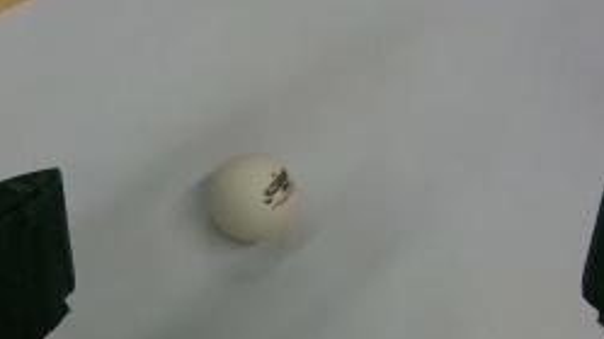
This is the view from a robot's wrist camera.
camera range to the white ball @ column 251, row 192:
220 mm
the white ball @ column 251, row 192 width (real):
38 mm
